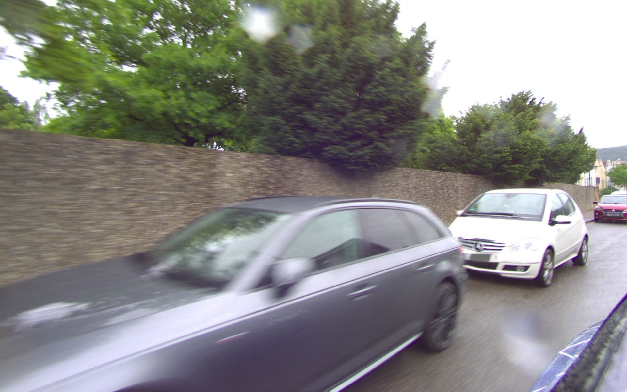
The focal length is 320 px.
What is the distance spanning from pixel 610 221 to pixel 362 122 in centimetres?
1838

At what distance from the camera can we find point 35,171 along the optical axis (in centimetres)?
439

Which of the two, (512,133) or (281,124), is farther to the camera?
(512,133)

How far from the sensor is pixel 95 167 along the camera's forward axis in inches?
191

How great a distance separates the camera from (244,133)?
12.6 metres

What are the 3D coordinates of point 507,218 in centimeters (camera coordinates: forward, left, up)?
(575, -352, -44)

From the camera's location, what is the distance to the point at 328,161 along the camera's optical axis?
801cm

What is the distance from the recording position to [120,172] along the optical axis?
504 cm

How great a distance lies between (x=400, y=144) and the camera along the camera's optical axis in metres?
7.81

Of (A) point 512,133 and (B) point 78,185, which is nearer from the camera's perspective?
(B) point 78,185

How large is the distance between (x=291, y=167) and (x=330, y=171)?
1235 mm

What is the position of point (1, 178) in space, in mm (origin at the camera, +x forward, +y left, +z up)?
(4178, 3963, 175)

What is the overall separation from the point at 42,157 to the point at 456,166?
14.9 m

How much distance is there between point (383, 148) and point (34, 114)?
2495 inches

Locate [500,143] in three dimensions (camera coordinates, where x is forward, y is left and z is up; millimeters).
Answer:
(13841, -8146, 1980)

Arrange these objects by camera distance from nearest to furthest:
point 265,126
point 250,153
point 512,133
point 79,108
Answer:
point 250,153 < point 265,126 < point 79,108 < point 512,133

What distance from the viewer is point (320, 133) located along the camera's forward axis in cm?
718

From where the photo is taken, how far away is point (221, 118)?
1213 centimetres

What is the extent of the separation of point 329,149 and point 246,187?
2.10 m

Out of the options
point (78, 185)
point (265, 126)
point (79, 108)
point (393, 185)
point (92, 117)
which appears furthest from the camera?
point (79, 108)

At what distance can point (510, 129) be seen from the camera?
13272 millimetres

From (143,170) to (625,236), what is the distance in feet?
49.0

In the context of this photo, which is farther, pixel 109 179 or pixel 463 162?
pixel 463 162
